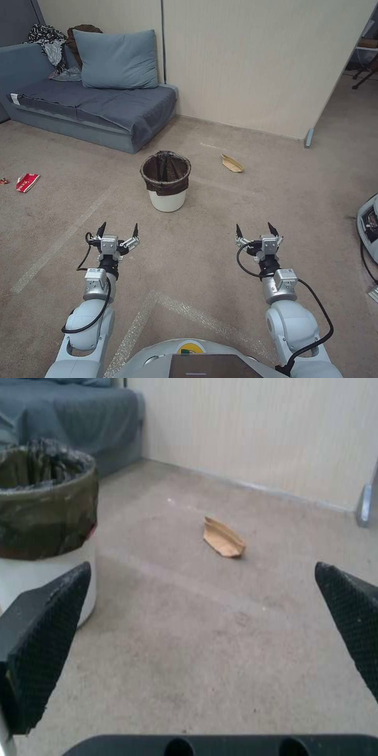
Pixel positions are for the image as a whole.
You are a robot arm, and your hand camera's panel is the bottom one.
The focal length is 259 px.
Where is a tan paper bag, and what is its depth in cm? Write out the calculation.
Location: (223, 537)
Opposite edges: (213, 548), (230, 528)
Size in the image = √((230 − 213)² + (548 − 528)²) = 26 px
Physical size ≈ 8.6 cm
Depth = focal length × physical size ÷ size in the image = 259 × 8.6 ÷ 26 = 85.7 cm
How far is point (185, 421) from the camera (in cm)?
144.9
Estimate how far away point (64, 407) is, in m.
0.97
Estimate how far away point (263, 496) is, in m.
1.28
